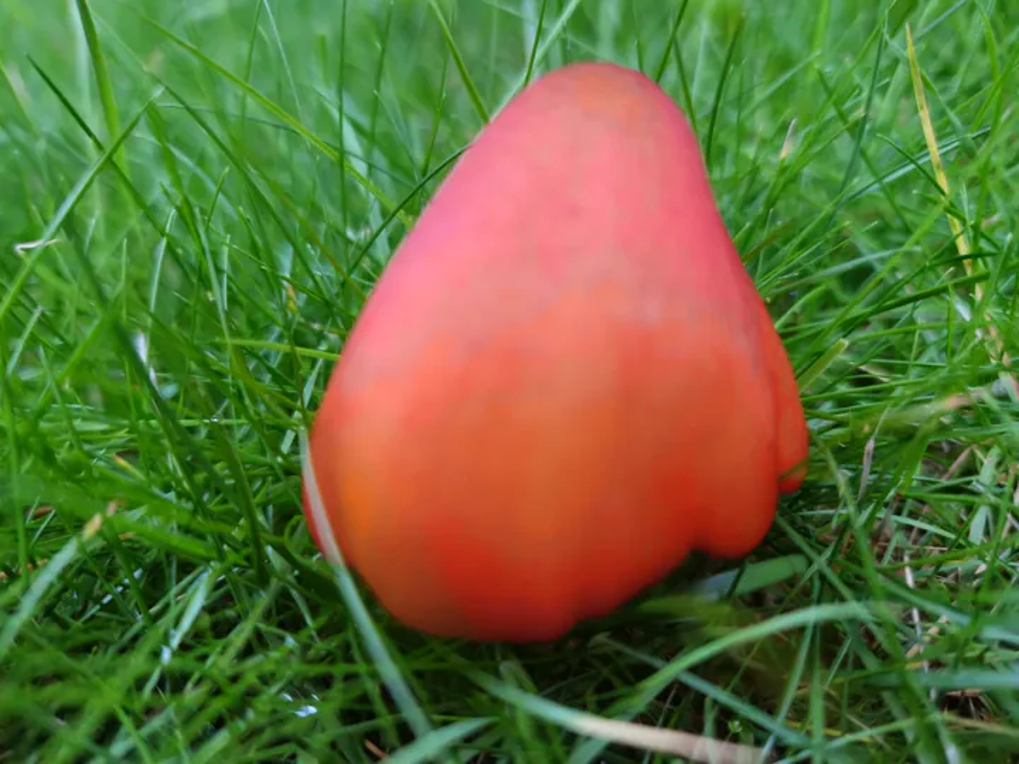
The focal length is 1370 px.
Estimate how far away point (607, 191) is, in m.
0.091
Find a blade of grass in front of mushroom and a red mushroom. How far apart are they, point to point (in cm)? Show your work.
Blade of grass in front of mushroom: pixel (360, 606), depth ≈ 9.4 cm
Red mushroom: pixel (556, 378), depth ≈ 8.8 cm
Difference in the image plane ≈ 2.0 cm
Depth difference = 9.4 - 8.8 = 0.6 cm
Straight-line distance = √(difference in the image plane² + depth difference²) = √(2.0² + 0.6²) = 2.1 cm
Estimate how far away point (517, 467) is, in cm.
8.9
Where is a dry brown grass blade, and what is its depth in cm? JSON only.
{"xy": [946, 191], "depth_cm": 13.4}
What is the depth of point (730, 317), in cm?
9.3
